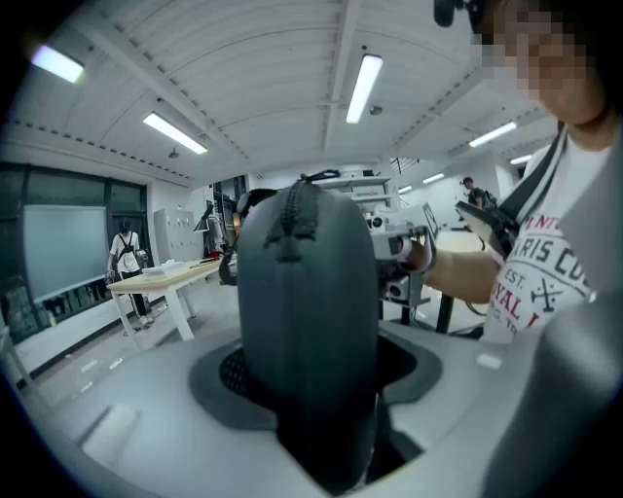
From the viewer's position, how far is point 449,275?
0.659 feet

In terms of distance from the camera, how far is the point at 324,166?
3.622m

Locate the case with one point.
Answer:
(307,322)
